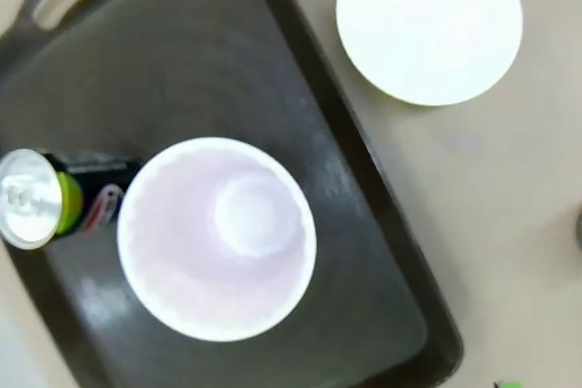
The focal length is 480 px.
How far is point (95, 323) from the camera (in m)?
0.345
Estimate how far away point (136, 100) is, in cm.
31.8
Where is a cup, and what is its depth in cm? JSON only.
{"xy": [215, 222], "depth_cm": 32.6}
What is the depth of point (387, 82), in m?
0.269
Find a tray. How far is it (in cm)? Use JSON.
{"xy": [184, 41], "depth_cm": 31.1}
